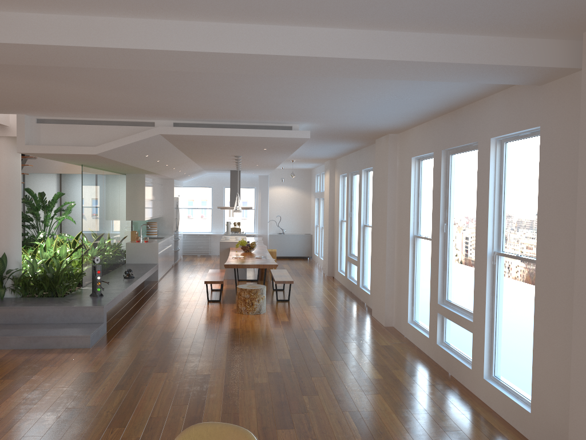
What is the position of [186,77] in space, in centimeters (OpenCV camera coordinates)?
(-82, -111, 393)

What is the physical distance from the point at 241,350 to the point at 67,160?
11.6ft

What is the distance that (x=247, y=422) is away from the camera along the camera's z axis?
4029 mm

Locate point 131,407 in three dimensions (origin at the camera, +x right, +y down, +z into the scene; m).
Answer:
(-1.36, 1.58, 4.29)

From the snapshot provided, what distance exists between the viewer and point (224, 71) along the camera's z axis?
3431 mm

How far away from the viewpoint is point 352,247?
10197mm

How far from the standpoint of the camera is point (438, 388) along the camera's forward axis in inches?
190

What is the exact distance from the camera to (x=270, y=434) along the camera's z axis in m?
3.83

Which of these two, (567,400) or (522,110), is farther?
(522,110)

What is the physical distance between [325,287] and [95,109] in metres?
6.14

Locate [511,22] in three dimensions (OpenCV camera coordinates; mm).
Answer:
(1247, -1126, 2891)

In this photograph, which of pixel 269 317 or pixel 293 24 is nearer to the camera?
pixel 293 24

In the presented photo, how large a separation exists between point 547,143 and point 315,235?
1134 cm

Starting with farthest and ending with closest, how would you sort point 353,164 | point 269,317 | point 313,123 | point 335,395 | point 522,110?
point 353,164 → point 269,317 → point 313,123 → point 335,395 → point 522,110

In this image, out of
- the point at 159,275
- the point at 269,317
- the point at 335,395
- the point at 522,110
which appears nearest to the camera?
the point at 522,110

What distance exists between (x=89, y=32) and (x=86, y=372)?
3.54 metres

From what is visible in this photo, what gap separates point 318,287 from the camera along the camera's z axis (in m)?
10.3

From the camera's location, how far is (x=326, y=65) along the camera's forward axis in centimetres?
323

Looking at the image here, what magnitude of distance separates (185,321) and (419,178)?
12.5 feet

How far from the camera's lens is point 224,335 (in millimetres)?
6590

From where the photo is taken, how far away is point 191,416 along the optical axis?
13.6ft

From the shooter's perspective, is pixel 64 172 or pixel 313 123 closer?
pixel 313 123

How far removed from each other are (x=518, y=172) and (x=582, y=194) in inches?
46.8
